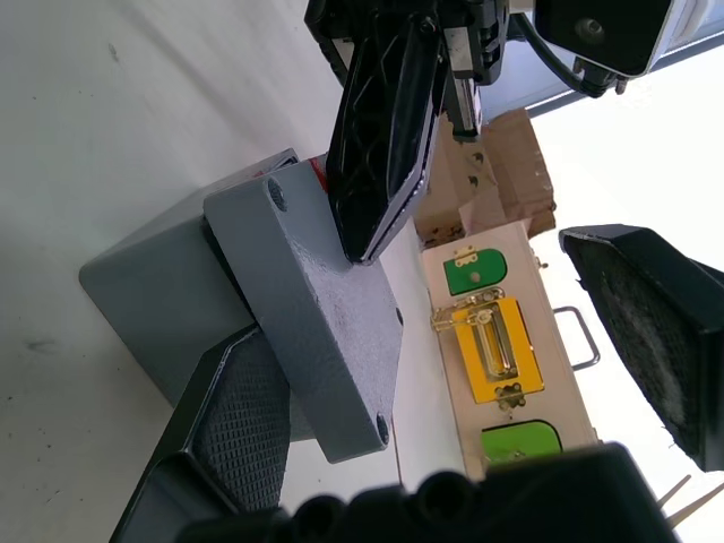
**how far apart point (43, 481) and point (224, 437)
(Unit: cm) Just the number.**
4.8

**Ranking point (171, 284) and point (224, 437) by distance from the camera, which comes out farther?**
point (171, 284)

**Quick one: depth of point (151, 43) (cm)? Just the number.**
13.8

